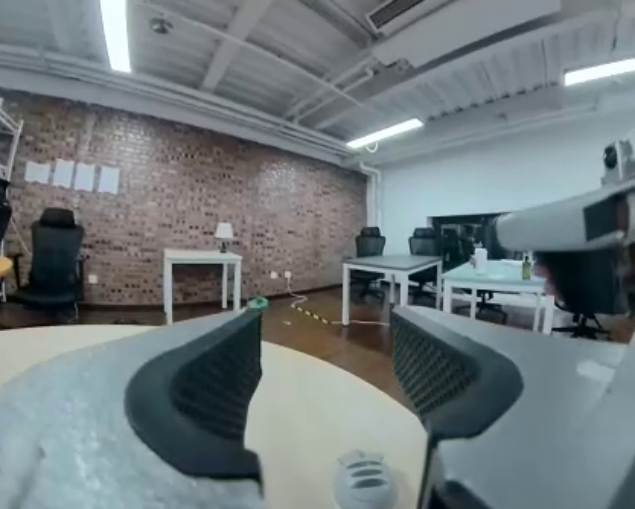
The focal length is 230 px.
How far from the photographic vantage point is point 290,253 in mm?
3653

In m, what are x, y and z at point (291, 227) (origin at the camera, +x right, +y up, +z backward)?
(-0.411, 0.414, -3.620)

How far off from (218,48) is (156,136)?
1320mm

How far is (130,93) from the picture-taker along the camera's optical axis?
1.841 meters

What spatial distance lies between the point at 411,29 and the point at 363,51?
60.9 cm

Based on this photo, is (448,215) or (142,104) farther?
(448,215)

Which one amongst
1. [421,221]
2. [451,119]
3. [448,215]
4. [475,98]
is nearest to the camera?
[475,98]

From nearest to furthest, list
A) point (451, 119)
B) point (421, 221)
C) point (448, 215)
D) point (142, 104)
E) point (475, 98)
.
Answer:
point (142, 104) → point (475, 98) → point (451, 119) → point (448, 215) → point (421, 221)

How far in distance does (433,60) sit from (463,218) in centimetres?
253.8

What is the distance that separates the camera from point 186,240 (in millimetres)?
2660

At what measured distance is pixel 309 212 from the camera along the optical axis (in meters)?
3.813

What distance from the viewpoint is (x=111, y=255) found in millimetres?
2134

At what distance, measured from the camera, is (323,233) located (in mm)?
4041

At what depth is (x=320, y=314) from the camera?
301.0 cm

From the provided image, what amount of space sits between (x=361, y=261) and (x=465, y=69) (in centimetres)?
260.0

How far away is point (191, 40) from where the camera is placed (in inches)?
59.93

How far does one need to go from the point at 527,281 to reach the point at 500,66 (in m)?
2.415

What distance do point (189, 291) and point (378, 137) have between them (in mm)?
3181

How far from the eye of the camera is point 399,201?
4135mm

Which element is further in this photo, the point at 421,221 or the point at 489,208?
the point at 421,221

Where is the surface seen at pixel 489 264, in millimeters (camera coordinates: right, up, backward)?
(1659, -171, -1960)

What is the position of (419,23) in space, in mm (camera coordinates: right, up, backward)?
(778, 1667, -1065)

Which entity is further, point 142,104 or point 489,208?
point 489,208
